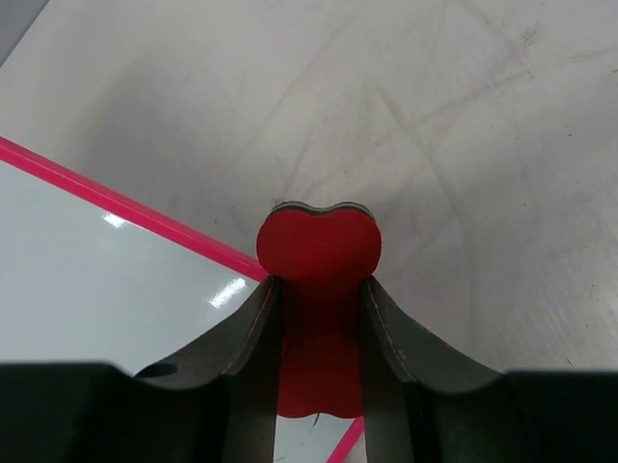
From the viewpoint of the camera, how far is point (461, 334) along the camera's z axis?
7.25 inches

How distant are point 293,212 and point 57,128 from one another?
0.951 ft

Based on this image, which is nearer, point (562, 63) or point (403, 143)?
point (562, 63)

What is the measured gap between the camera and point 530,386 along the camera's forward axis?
1.33 inches

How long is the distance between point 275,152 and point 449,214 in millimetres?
98

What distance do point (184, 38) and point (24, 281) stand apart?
177 millimetres

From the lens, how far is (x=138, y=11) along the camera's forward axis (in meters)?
0.295

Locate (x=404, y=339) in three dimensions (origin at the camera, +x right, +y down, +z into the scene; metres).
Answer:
(0.020, 0.022, 0.091)

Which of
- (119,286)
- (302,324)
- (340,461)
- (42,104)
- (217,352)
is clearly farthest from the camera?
(42,104)

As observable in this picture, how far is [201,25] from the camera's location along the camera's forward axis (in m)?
0.266

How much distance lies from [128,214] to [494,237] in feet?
0.457

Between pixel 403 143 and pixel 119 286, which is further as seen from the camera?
pixel 403 143

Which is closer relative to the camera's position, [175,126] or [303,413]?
[303,413]

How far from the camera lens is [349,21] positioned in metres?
0.216

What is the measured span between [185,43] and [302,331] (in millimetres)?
209

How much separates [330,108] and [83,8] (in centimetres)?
22.7

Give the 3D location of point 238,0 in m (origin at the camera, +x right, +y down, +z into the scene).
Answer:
(-0.039, -0.130, 0.252)

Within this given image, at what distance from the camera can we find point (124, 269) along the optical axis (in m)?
0.159

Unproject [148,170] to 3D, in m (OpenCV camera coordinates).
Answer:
(-0.103, -0.039, 0.290)

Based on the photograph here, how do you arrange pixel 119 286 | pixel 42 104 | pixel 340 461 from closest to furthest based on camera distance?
pixel 119 286 < pixel 340 461 < pixel 42 104

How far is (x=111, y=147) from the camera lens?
310mm

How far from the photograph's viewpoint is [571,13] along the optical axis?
16.7cm

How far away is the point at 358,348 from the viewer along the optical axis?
0.138 meters
